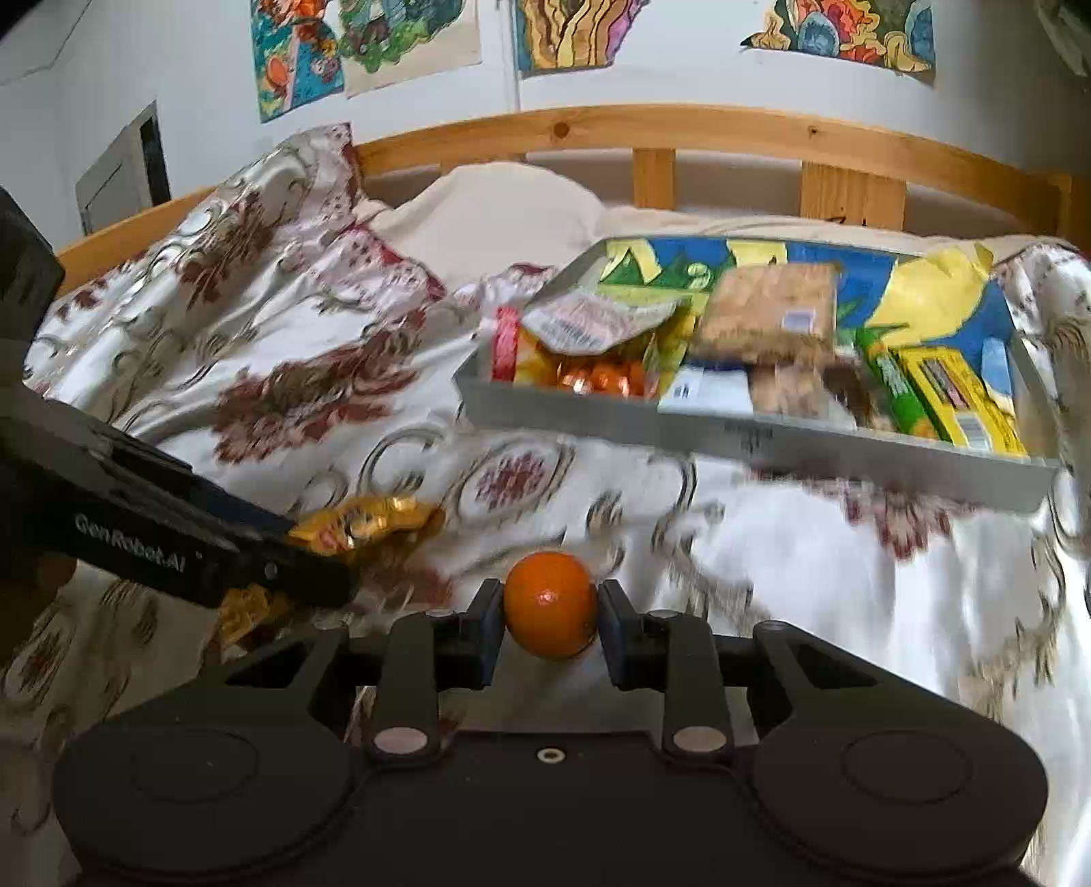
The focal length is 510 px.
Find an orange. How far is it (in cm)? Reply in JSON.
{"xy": [551, 599], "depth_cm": 13.3}
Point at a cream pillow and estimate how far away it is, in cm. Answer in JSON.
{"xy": [491, 205], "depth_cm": 50.2}
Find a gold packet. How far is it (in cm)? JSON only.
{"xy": [369, 517], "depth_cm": 19.6}
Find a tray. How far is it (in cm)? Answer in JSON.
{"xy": [751, 436], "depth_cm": 23.1}
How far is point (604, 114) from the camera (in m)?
0.470
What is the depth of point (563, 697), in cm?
15.4
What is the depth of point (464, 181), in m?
0.514
